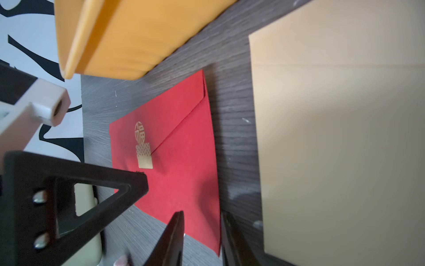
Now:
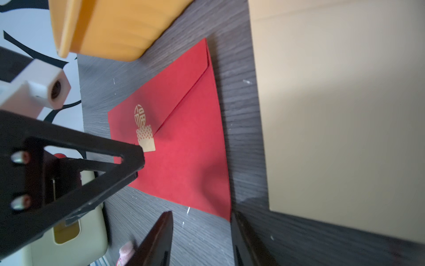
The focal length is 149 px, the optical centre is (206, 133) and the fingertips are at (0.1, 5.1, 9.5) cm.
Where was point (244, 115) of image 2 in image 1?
[243, 152]
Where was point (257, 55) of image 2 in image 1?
[257, 97]
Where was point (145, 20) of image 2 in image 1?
[148, 50]
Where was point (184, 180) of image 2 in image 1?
[178, 203]
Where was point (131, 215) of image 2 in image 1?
[127, 229]
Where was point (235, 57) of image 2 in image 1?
[236, 95]
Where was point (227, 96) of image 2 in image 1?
[227, 130]
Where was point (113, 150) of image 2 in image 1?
[121, 180]
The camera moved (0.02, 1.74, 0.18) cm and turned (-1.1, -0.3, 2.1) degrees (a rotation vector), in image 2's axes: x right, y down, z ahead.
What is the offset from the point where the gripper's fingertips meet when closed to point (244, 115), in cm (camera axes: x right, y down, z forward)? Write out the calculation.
Match in image 1: (243, 152)
Lens distortion: small, but non-square pixels can throw off triangulation
Depth by eye: about 8.6 cm
Right of the camera = (x - centre x) * depth / focal length = (244 - 206) * 8.6 / 149 = 2.2 cm
Down from the camera = (y - centre y) * depth / focal length = (115 - 133) * 8.6 / 149 = -1.0 cm
Offset = (right, down, depth) - fingertips = (2.2, -1.0, 8.6) - (0.1, 5.1, 9.5) = (2.1, -6.1, -0.9) cm
Between the fingers? no
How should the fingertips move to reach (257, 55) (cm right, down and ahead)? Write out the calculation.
Match in image 1: (257, 97)
Lens distortion: small
With the camera's turn undone = (257, 97) rotated by (1.1, 0.3, -2.1) degrees = (257, 92)
Disparity in y = 92 - 55 = 37 px
Pixels from centre = 92 - 133 = -41 px
Depth = (focal length * move down - pixels from centre * move ahead) / disparity = (149 * 1.74 - (-41) * 0.18) / 37 = (259.26 - (-7.38)) / 37 = 266.64 / 37 = 7.2 cm
Right of the camera: about 2.5 cm
Down from the camera: about -3.5 cm
Offset = (right, down, depth) - fingertips = (2.5, -3.5, 7.2) - (0.1, 5.1, 9.5) = (2.4, -8.6, -2.3) cm
Between the fingers? no
